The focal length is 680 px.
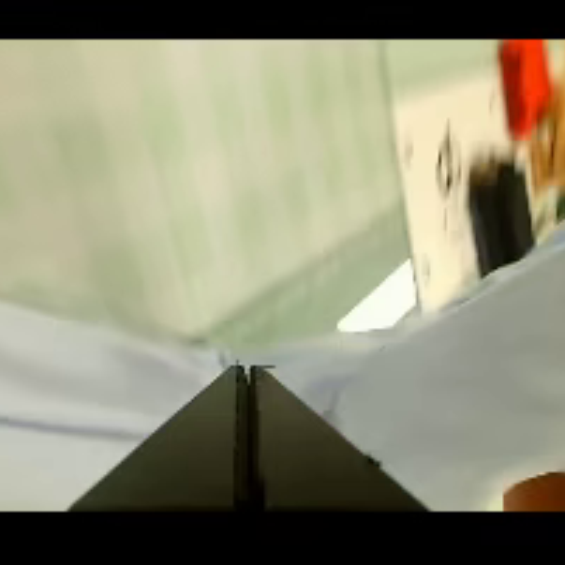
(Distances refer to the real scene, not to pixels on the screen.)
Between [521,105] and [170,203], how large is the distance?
98.6 cm

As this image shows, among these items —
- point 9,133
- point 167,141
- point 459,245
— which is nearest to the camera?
point 9,133

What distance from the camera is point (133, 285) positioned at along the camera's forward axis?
1.465ft

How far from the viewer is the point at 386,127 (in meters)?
0.787

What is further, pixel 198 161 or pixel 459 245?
pixel 459 245

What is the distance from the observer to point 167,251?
0.475 metres

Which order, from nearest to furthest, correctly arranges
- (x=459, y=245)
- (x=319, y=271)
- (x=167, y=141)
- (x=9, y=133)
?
(x=9, y=133) → (x=167, y=141) → (x=319, y=271) → (x=459, y=245)

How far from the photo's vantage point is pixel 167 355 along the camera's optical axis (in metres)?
0.475

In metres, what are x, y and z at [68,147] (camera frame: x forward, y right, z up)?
(0.399, -0.127, 0.081)

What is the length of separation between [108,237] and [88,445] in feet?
0.430

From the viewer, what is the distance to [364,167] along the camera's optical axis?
737 mm

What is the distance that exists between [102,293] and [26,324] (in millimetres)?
59

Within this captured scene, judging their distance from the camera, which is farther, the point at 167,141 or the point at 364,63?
the point at 364,63

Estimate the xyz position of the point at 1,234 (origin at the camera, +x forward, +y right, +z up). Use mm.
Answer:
(363, -153, 26)

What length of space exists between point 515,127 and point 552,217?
296 millimetres

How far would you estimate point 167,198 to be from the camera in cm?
47.4

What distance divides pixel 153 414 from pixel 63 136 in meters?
0.193

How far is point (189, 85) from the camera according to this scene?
490 mm

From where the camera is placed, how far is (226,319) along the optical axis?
0.531 meters

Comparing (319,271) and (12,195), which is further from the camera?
(319,271)

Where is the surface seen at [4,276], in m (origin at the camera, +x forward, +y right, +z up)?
(0.365, -0.152, 0.003)

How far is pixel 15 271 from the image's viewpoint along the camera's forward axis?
14.60 inches

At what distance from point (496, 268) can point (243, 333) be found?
26.05 inches
